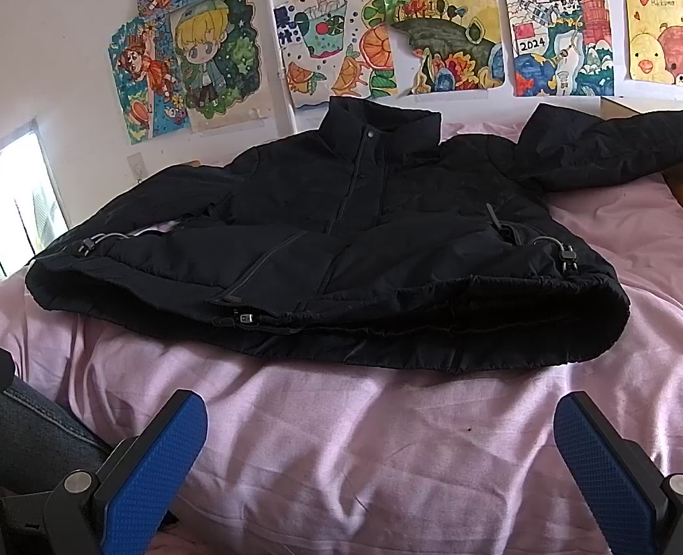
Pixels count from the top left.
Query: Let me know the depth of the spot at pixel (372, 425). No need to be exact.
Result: 25 cm
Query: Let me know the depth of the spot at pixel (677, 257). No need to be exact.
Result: 35 cm
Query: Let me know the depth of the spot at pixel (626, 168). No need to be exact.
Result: 48 cm
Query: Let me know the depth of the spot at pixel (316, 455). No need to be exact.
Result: 24 cm
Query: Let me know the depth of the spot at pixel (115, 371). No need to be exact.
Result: 29 cm
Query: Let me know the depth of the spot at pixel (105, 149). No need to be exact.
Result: 113 cm
